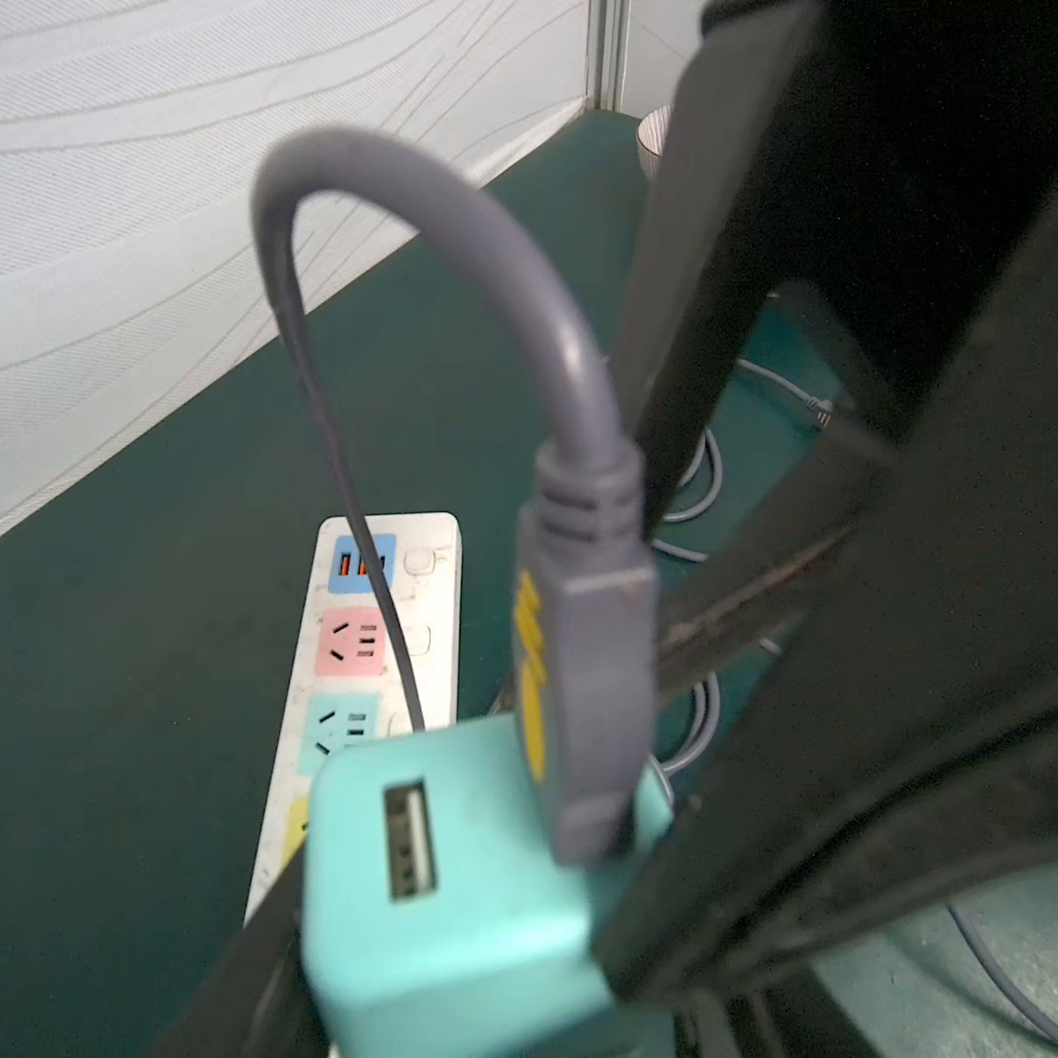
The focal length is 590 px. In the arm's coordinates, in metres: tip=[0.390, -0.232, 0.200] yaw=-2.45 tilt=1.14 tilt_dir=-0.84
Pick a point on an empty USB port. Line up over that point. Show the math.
Empty USB port: at (412, 838)
Where the gripper would land: (483, 846)
Gap right in the image ≈ -0.005 m
Gap up in the image ≈ -0.006 m
Image right, in the arm's axes = (cos(yaw), sin(yaw)) = (cos(-2.45), sin(-2.45)) = (-0.770, -0.638)
Image up, in the arm's axes = (-sin(yaw), cos(yaw)) = (0.638, -0.770)
Move = gap right × image right + gap up × image up = -0.005 × (-0.770, -0.638) + (-0.006) × (0.638, -0.770) = (0.000, 0.008) m
New position = tip + move = (0.390, -0.232) + (0.000, 0.008) = (0.390, -0.224) m
Length of the move = √(0.000² + 0.008²) = 0.008 m
Already lined up (within 0.02 m)? 0.008 < 0.02, so yes
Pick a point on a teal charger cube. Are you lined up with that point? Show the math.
Teal charger cube: at (471, 916)
Where the gripper would land: (483, 846)
Gap right in the image ≈ 0.002 m
Gap up in the image ≈ -0.013 m
Image right, in the arm's axes = (cos(yaw), sin(yaw)) = (cos(-2.45), sin(-2.45)) = (-0.770, -0.638)
Image up, in the arm's axes = (-sin(yaw), cos(yaw)) = (0.638, -0.770)
Move = gap right × image right + gap up × image up = 0.002 × (-0.770, -0.638) + (-0.013) × (0.638, -0.770) = (-0.010, 0.009) m
New position = tip + move = (0.390, -0.232) + (-0.010, 0.009) = (0.380, -0.223) m
Length of the move = √((-0.010)² + 0.009²) = 0.013 m
Lined up (within 0.02 m)? 0.013 < 0.02, so yes
